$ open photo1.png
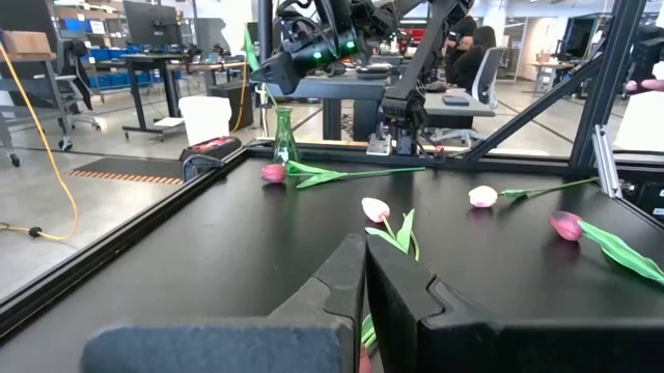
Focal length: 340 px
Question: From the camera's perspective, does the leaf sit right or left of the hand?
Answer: right

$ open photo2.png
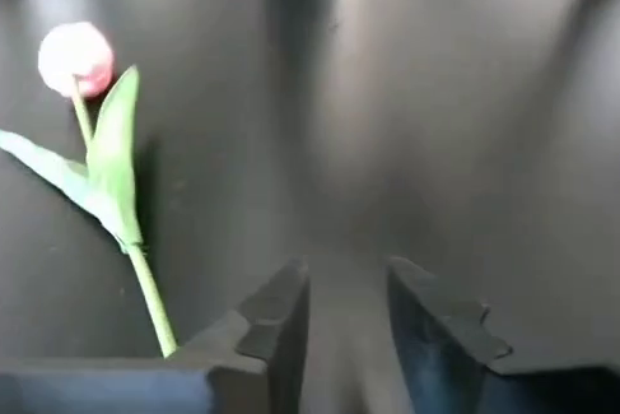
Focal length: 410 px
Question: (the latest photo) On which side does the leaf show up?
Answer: left

